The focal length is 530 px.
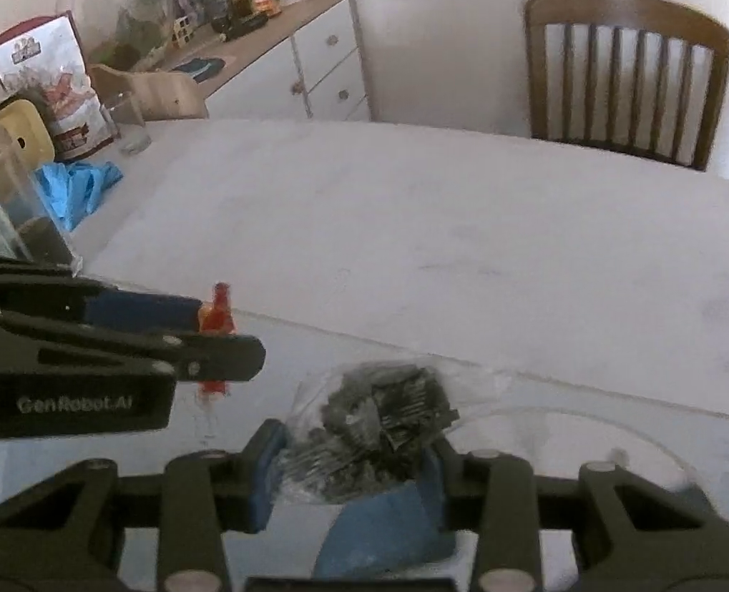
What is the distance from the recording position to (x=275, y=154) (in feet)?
1.936

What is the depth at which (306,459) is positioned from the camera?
0.126m

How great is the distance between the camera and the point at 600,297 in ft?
1.218

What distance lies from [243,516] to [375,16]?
4.095 feet

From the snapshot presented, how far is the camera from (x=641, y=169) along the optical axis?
18.64 inches

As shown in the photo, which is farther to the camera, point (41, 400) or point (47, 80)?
point (47, 80)

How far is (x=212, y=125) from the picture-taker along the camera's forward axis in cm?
68.5

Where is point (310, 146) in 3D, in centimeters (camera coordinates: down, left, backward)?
(-16.9, 6.0, -58.7)

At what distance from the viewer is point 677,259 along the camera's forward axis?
1.265ft

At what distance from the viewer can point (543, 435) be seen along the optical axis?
0.994 ft

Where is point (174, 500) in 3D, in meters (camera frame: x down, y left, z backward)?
(0.032, 0.030, -0.077)

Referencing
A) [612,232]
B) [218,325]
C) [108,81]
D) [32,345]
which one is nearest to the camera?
[32,345]

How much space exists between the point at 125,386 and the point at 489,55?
46.24 inches

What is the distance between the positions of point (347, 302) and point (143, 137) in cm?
45.2

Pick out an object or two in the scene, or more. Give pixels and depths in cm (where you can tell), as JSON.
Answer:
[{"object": "glass", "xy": [5, 204]}, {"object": "cluttered sideboard", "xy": [293, 25], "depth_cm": 92.0}, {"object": "blue cloth", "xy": [78, 183], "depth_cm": 57.2}]

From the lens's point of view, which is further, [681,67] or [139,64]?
[681,67]

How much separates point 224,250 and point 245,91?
0.450m

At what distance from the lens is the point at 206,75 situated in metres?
0.766
